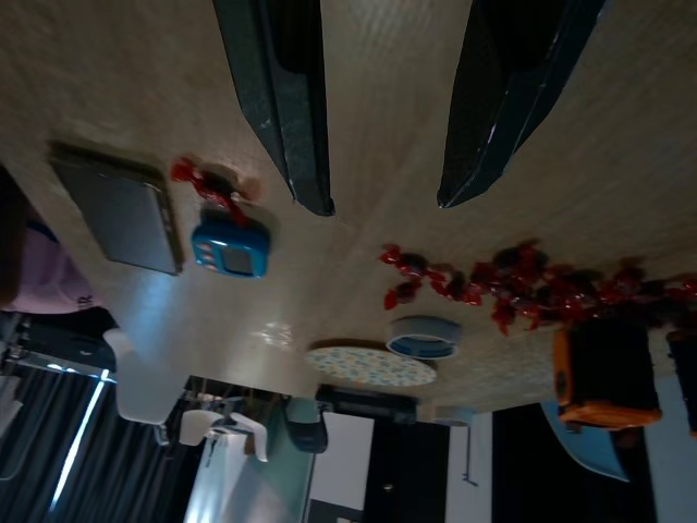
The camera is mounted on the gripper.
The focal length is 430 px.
Prompt: Locate the dark phone and estimate the distance from the camera (inches). If it isn't there, say skip.
Response: 118,207, 12.7 in

Prompt: Where in the image do you see a blue timer, and how far from the camera (in inches)? If it isn't there, say skip.
Response: 231,242, 12.9 in

